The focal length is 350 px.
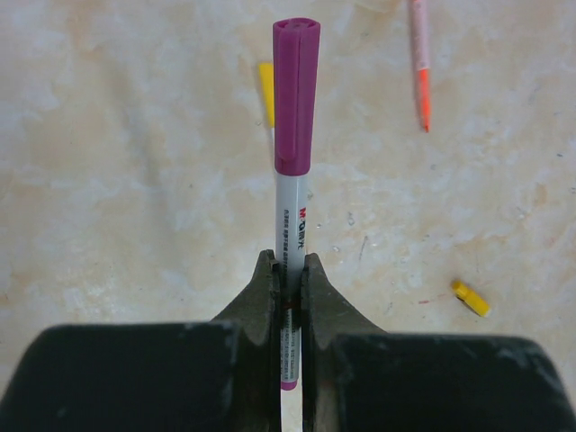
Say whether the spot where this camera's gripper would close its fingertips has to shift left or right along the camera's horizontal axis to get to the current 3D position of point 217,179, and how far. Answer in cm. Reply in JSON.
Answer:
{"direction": "left", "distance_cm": 5.3}

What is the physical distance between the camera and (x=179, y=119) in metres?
0.233

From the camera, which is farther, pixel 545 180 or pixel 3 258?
pixel 545 180

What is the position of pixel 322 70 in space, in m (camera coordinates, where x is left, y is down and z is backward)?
(-0.021, -0.103, -0.248)

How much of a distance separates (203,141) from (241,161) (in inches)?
1.12

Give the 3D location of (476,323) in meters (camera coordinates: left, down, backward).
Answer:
(-0.161, 0.094, -0.306)

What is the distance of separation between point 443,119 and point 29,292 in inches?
12.59

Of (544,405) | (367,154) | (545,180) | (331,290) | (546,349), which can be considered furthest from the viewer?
(546,349)

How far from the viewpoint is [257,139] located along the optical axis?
24.6 cm

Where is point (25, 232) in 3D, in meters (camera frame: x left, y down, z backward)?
(0.171, 0.010, -0.223)

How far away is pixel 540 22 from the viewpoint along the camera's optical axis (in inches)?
10.97

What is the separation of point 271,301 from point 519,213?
0.948 ft

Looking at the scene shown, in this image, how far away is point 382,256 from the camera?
278 mm

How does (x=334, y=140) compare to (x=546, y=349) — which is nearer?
(x=334, y=140)

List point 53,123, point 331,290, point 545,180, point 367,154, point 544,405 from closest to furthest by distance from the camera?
point 544,405, point 331,290, point 53,123, point 367,154, point 545,180

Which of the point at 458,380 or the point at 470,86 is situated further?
the point at 470,86

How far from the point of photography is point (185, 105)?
0.233m

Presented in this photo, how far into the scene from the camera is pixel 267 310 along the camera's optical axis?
86 millimetres

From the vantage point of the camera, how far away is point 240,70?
237 millimetres

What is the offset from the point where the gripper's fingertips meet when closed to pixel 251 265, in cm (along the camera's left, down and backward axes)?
(3.1, 1.7, -10.8)

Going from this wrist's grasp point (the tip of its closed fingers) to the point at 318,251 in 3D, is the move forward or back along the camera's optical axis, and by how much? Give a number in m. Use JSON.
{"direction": "forward", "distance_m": 0.117}

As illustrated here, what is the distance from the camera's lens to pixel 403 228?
0.913 feet

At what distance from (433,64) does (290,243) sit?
222 mm

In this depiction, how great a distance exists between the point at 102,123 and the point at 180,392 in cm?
23.6

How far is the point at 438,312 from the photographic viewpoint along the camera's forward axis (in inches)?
11.66

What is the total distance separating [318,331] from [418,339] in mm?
40

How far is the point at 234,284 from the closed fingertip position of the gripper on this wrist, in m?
0.119
